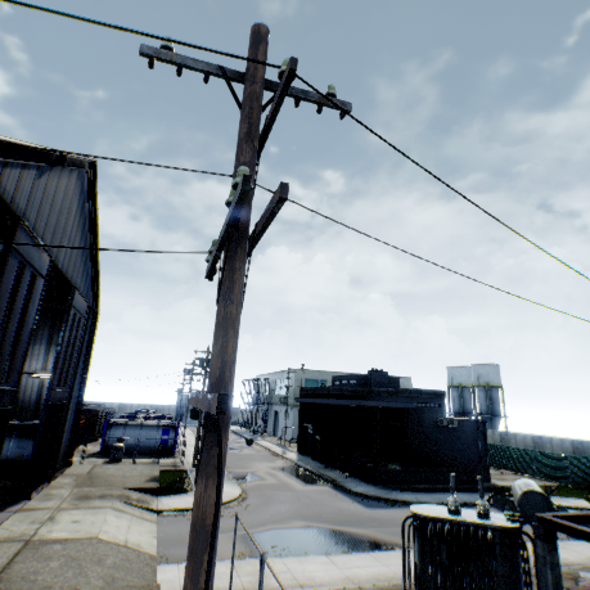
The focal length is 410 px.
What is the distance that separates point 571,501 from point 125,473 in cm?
3053

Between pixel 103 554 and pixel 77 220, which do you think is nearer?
pixel 103 554

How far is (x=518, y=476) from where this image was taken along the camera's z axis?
39865 mm

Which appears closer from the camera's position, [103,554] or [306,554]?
[103,554]

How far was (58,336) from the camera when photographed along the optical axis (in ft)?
100

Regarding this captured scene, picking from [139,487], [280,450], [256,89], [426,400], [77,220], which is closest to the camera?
[256,89]

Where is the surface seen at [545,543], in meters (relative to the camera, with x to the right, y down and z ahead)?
(5.18, 5.05, 8.86)

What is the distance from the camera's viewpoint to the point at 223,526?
20943mm

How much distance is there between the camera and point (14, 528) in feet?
55.5

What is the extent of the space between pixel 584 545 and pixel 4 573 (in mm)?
23188

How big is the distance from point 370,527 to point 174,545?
9713 mm

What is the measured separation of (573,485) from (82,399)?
4045cm

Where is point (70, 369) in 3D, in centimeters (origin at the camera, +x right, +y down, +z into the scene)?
(-1350, 433, 2562)

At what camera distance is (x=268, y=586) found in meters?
14.1

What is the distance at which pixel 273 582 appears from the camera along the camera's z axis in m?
14.4

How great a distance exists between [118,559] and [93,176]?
18.2 metres

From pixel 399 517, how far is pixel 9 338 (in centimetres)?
2129

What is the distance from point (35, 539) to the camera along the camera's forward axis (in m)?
15.9

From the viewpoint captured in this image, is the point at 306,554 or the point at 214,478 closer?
the point at 214,478

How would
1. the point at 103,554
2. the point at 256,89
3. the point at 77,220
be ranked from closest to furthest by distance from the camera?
1. the point at 256,89
2. the point at 103,554
3. the point at 77,220

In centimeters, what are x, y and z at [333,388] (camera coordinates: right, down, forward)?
(390, 910, 4189)

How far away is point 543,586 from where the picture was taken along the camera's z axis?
885cm

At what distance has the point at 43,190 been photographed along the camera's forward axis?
15945 millimetres
